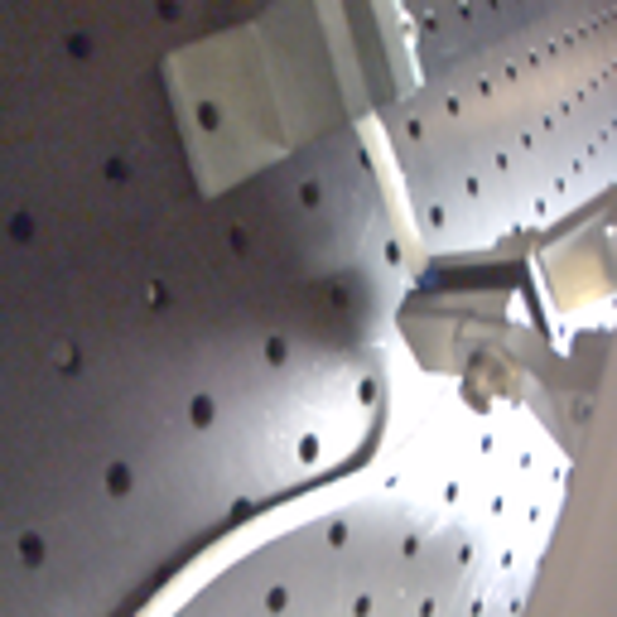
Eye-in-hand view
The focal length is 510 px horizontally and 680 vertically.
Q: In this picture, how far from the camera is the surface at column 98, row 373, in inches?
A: Approx. 4.3 inches.
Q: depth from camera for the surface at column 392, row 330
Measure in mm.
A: Approx. 164 millimetres.
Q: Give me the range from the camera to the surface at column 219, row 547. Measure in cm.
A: Approx. 12.3 centimetres.
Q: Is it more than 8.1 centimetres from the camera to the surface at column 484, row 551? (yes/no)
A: Yes.
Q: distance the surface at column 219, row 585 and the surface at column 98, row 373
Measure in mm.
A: Approx. 54 millimetres.
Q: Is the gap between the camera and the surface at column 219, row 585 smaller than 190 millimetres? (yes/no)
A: Yes.
